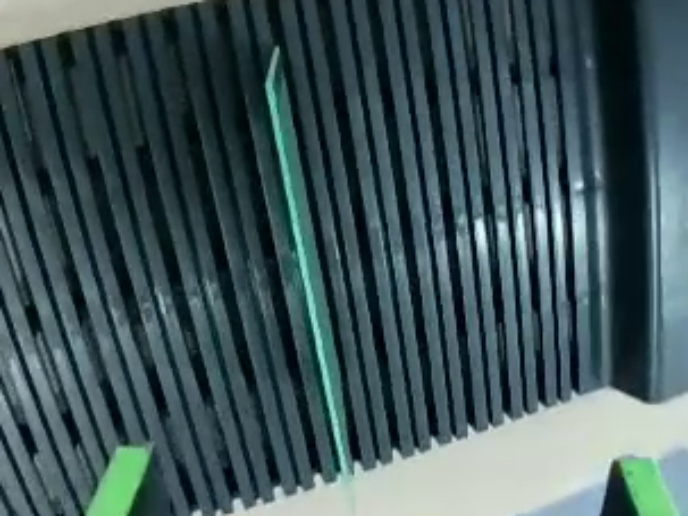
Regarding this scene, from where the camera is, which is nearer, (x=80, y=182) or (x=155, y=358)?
(x=80, y=182)

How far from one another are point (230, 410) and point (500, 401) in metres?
0.106

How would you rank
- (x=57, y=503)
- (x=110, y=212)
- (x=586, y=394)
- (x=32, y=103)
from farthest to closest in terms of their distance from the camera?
(x=586, y=394)
(x=57, y=503)
(x=110, y=212)
(x=32, y=103)

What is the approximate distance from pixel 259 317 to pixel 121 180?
0.215ft

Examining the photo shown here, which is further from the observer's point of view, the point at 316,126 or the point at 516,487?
the point at 516,487

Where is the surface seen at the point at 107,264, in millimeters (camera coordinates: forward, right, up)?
(246, -74, -2)

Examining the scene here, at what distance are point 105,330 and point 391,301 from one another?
0.320ft

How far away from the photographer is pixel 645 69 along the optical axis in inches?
10.20

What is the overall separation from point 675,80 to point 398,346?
136 mm

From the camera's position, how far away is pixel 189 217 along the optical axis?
0.250 m

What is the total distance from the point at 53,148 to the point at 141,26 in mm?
45

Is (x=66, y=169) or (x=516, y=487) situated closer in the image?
(x=66, y=169)

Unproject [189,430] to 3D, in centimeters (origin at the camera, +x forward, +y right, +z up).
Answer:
(27.4, -5.4, -6.0)

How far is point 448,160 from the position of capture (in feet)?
0.889

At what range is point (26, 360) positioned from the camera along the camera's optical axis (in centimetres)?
24.7

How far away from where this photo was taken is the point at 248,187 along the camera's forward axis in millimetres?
253

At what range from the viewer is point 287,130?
0.818ft

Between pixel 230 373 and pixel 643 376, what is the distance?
0.526ft

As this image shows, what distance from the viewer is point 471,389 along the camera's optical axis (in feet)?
0.997

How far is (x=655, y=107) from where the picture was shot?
0.263 meters

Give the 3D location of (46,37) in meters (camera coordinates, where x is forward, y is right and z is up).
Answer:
(0.220, -0.087, 0.064)

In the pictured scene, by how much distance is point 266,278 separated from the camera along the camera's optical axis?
10.41 inches

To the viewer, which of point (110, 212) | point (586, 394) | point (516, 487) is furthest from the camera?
point (516, 487)
